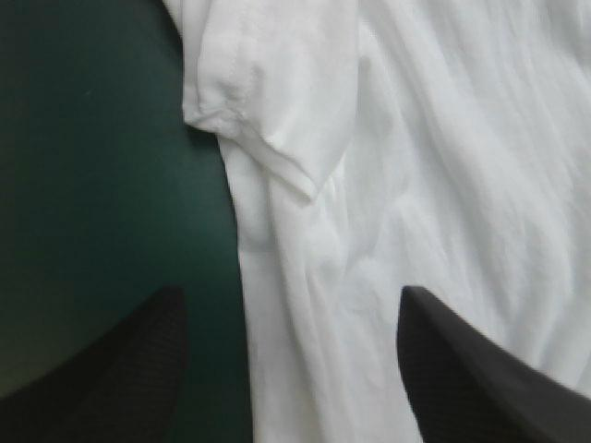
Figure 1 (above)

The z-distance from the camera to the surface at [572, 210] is 209 mm.
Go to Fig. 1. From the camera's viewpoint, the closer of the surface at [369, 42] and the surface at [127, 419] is the surface at [127, 419].
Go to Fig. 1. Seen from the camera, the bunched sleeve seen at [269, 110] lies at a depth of 195 mm.
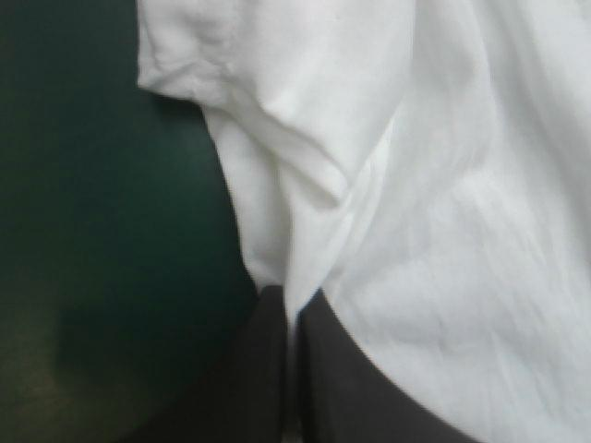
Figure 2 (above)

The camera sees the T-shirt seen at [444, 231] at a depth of 137 mm.
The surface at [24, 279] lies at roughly 124 mm from the camera.
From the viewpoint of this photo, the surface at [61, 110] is 128 mm away.
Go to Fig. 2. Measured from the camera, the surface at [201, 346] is 128 mm away.
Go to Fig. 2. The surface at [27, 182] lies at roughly 126 mm from the camera.
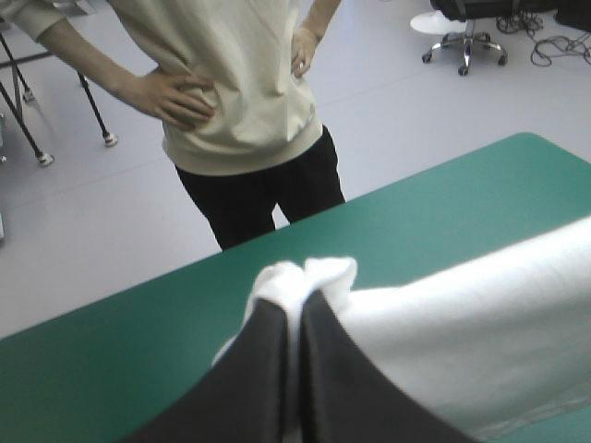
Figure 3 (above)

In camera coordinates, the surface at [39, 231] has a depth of 2129 mm.
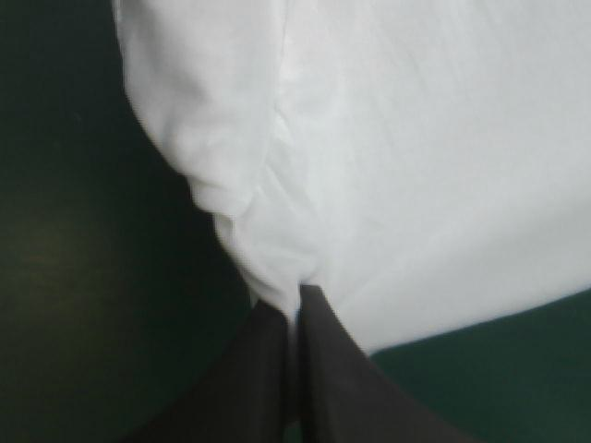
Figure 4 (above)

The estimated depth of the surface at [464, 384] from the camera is 196 mm.
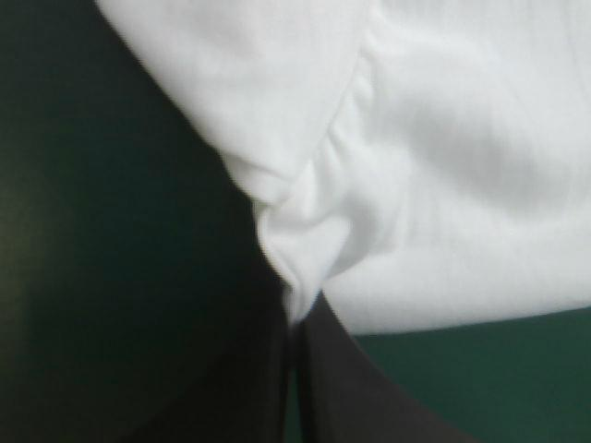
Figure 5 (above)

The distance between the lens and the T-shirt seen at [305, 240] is 105 mm.
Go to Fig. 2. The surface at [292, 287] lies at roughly 111 mm from the camera.
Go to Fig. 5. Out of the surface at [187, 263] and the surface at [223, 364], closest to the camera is the surface at [223, 364].
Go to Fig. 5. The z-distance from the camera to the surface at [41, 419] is 120 mm.
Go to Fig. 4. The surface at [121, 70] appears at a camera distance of 170 mm.
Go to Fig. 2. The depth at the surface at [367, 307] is 126 mm.
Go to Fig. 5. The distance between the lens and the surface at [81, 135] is 113 mm.
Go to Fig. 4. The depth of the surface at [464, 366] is 195 mm.
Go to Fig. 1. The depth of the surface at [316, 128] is 198 mm.
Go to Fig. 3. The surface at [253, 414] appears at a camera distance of 64 mm.
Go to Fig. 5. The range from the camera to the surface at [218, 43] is 90 mm.
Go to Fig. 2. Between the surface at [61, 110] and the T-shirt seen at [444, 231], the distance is 115 mm.
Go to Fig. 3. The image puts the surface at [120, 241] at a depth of 2027 mm.
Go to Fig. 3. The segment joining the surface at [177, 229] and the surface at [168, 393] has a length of 1506 mm.
